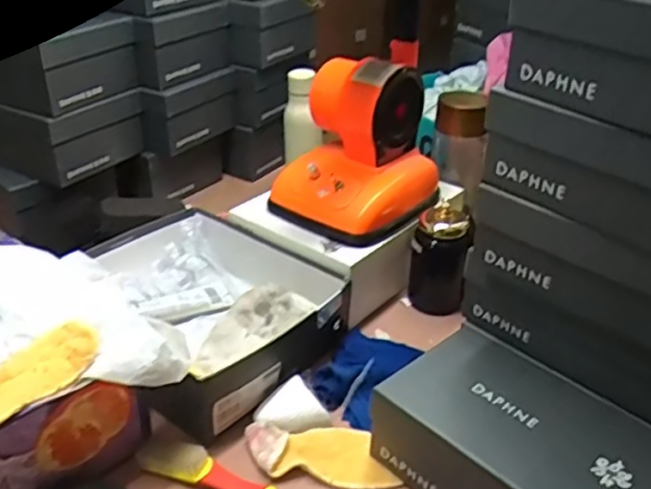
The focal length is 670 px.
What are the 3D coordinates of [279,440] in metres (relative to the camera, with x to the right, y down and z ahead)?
(-0.049, 0.211, 0.719)

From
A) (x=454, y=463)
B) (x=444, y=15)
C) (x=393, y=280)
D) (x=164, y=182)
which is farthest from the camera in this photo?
(x=444, y=15)

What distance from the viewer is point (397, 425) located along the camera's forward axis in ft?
2.18

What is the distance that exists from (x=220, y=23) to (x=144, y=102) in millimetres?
186

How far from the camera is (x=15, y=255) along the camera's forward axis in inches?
27.06

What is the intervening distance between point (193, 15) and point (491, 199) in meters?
0.64

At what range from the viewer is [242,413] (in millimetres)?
741

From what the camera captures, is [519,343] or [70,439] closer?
[70,439]

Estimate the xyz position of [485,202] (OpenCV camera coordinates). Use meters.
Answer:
(0.157, -0.041, 0.653)

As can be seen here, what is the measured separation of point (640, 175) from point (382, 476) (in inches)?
15.35

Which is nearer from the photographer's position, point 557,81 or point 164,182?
point 557,81

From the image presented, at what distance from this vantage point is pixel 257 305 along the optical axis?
854 mm

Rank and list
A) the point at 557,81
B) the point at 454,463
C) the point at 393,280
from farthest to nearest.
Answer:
the point at 393,280 > the point at 454,463 > the point at 557,81

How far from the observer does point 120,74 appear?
101.9 centimetres

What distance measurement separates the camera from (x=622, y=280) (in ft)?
1.90

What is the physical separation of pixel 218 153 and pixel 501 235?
2.386 ft

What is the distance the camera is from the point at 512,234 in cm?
64.3

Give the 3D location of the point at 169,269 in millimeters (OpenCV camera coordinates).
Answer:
(-218, 34, 935)

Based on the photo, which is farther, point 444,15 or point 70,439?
point 444,15

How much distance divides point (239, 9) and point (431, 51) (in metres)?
0.53

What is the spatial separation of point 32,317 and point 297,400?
0.30m

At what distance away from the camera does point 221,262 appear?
0.99 metres

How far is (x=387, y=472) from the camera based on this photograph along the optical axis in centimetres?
69.9
